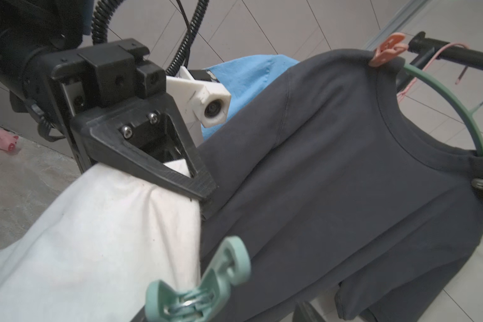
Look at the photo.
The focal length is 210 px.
Which way, right or left, should the white cloth at 38,303 be pushed, as seen from the camera, to bring it to the middle of the picture? Answer: right
Trimming one side off the image so that the dark t-shirt at 349,201 stays in, which side goes, the left or right? Answer: left
